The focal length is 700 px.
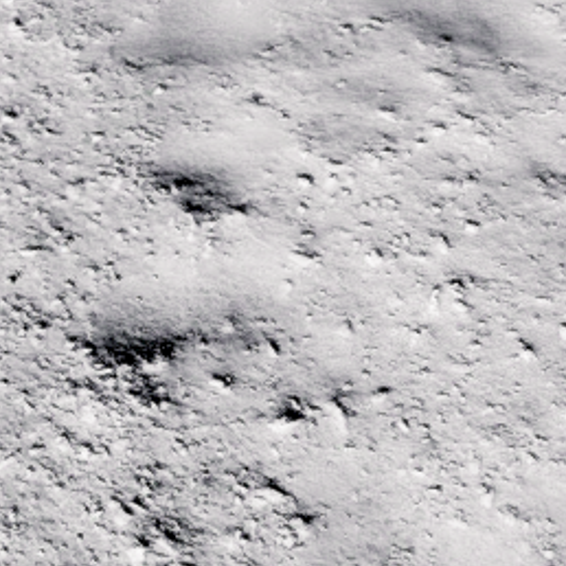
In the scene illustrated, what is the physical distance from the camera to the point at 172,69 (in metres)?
4.81

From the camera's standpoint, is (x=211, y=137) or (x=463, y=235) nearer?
(x=463, y=235)

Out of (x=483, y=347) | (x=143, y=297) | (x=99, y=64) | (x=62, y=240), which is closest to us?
(x=483, y=347)

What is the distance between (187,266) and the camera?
3831 mm

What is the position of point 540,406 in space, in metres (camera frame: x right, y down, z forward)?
(1.17, 0.59, 3.23)

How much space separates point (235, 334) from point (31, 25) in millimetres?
2957

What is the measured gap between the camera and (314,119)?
445cm

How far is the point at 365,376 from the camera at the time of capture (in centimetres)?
337

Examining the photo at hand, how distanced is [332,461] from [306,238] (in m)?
1.31

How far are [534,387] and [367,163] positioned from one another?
1615 millimetres

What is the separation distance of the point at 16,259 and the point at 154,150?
41.6 inches

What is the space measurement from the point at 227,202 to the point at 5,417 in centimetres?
169

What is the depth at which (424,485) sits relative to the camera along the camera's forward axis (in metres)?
3.01

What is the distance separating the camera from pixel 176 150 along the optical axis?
4368 millimetres

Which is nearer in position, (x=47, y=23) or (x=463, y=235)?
(x=463, y=235)

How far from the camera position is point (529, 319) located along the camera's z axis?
11.6 feet

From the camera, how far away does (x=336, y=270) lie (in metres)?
3.76

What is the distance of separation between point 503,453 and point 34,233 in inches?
109

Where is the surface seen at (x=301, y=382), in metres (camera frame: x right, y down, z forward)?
(0.08, 0.50, 3.36)

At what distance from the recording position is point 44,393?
3378mm

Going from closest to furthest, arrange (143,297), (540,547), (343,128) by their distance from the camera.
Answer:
(540,547), (143,297), (343,128)

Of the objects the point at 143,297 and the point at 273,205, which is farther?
the point at 273,205

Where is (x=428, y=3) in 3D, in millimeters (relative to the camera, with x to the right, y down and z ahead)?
(911, -1708, 5047)
